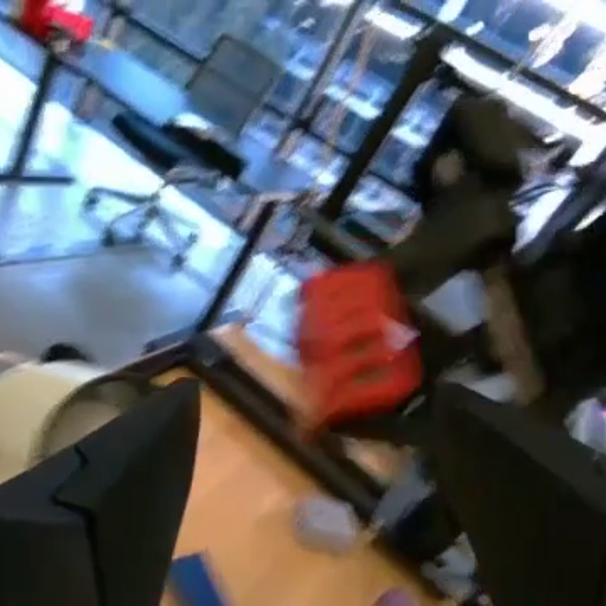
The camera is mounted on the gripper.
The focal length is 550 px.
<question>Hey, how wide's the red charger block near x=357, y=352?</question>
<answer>roughly 3.5cm</answer>
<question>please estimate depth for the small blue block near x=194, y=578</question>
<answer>roughly 45.1cm</answer>
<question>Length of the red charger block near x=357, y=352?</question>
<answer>roughly 5.1cm</answer>
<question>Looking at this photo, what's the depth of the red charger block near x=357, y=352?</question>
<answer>roughly 17.4cm</answer>
